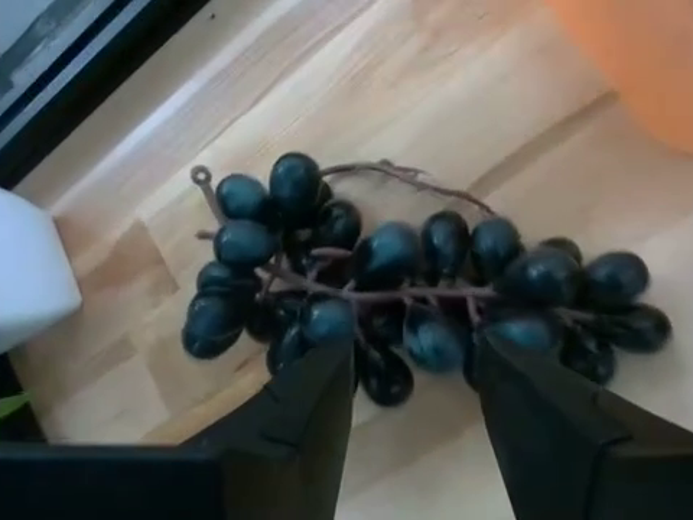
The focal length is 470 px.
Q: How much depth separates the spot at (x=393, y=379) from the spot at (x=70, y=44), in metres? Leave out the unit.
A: 0.061
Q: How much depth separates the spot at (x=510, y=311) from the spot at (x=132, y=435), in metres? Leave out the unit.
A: 0.079
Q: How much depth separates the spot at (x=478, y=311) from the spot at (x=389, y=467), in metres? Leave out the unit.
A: 0.034
